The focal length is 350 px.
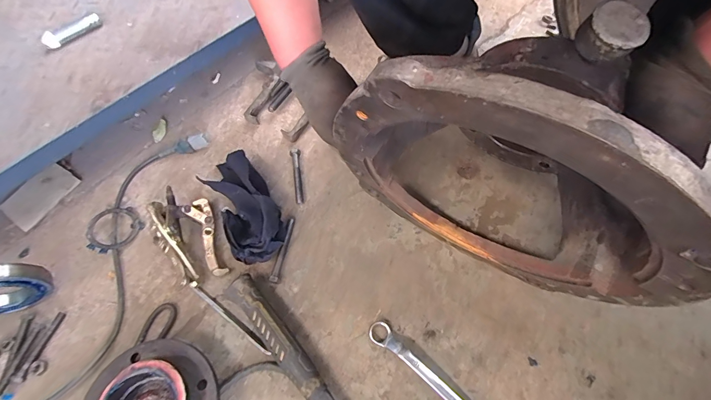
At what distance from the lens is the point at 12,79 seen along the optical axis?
1.742 feet

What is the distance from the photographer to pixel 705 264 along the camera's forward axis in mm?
224

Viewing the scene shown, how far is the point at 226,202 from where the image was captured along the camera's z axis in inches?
21.65

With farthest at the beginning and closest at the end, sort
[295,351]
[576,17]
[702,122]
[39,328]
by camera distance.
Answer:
[576,17] → [39,328] → [295,351] → [702,122]

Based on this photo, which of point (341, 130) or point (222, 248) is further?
point (222, 248)

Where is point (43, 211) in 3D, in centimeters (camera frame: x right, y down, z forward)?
(-49.0, 1.8, 55.1)

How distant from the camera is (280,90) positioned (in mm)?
635

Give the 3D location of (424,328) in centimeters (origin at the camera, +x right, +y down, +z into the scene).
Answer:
(9.0, 16.7, 45.6)

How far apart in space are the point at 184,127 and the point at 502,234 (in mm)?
556

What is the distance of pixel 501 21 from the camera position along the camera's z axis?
28.09 inches

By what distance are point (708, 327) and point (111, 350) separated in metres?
0.754

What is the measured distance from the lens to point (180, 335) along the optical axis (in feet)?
1.511

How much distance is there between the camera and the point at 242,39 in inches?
23.93

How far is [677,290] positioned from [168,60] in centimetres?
66.5

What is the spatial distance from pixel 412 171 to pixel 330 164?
13.3 cm

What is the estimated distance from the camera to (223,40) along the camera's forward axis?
0.577 m

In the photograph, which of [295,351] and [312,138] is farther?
[312,138]

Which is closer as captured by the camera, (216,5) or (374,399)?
(374,399)

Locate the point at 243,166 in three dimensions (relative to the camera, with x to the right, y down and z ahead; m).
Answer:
(-0.169, -0.051, 0.528)

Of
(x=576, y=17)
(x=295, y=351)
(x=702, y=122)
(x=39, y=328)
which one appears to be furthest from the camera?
(x=576, y=17)

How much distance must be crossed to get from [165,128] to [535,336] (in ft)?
2.159

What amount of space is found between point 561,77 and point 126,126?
0.662 metres

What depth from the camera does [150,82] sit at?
53.2 cm
